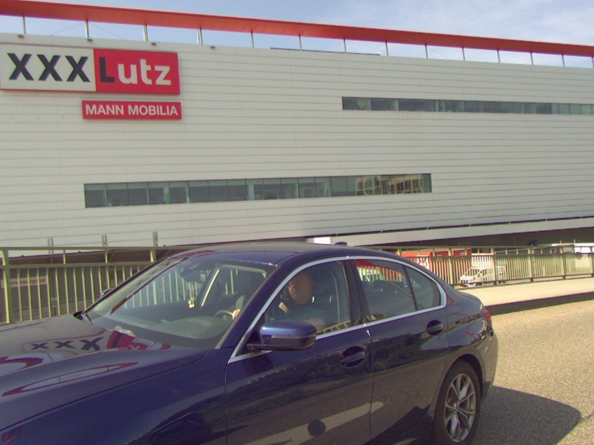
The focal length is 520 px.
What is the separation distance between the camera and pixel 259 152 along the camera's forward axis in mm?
59599

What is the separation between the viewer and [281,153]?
2396 inches

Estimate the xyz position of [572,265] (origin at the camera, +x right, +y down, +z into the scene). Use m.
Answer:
(10.39, 1.63, 21.46)

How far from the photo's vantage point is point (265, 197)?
195ft

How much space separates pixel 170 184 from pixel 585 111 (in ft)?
206

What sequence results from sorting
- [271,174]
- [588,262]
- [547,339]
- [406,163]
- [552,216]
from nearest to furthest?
[547,339]
[588,262]
[271,174]
[406,163]
[552,216]

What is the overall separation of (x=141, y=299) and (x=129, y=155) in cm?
5251

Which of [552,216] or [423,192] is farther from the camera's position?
[552,216]

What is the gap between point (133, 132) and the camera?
53.2 meters

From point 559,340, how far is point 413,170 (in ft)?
204

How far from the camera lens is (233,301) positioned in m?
4.27

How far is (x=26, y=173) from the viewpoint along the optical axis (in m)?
48.2

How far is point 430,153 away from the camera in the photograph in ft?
231

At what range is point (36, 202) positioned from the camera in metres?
48.6

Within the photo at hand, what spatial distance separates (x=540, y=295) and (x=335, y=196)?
2012 inches

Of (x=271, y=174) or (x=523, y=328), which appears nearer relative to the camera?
(x=523, y=328)

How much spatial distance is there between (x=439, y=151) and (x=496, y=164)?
31.3 feet

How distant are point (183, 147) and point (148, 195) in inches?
254

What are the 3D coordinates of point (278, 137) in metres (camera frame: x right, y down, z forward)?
(-2.34, -9.45, 60.73)

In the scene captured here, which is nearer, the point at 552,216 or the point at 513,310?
the point at 513,310

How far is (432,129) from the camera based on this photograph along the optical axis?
70541 mm

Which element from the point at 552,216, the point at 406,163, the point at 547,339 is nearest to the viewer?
the point at 547,339

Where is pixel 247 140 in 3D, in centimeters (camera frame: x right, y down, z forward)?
(-580, -891, 5898)
